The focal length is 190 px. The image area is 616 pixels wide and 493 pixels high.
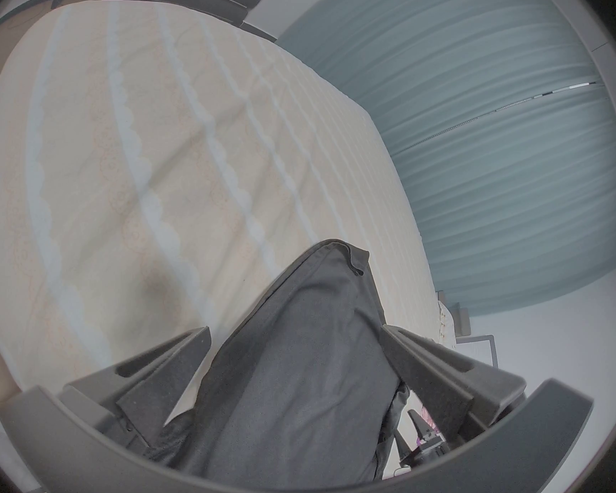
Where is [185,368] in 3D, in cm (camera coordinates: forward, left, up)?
(6.4, 5.4, -5.6)

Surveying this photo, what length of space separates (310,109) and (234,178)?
291mm

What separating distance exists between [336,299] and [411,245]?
2.210 ft

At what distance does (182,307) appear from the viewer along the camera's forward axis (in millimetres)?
107

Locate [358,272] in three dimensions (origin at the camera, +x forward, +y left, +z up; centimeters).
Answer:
(28.6, -7.9, -4.1)

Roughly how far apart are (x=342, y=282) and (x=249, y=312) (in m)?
0.140

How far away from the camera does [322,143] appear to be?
0.324m

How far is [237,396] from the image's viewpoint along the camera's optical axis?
110mm

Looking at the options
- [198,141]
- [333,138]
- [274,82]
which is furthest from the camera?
[333,138]

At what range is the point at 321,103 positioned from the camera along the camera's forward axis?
0.395 metres

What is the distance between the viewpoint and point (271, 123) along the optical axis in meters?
0.221

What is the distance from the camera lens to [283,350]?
0.507 feet

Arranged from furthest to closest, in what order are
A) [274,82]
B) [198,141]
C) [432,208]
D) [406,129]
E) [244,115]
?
1. [432,208]
2. [406,129]
3. [274,82]
4. [244,115]
5. [198,141]

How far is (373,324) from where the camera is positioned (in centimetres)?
28.9

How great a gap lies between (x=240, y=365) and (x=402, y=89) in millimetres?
1737

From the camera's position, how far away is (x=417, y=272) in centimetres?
75.1

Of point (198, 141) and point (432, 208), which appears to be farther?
point (432, 208)

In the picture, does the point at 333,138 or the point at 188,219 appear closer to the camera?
the point at 188,219

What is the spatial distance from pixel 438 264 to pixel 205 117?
1840mm

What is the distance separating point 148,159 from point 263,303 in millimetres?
149

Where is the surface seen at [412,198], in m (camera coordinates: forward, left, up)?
(1.365, -0.848, 0.383)

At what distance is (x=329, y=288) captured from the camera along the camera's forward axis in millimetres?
224

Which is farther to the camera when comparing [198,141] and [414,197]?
[414,197]
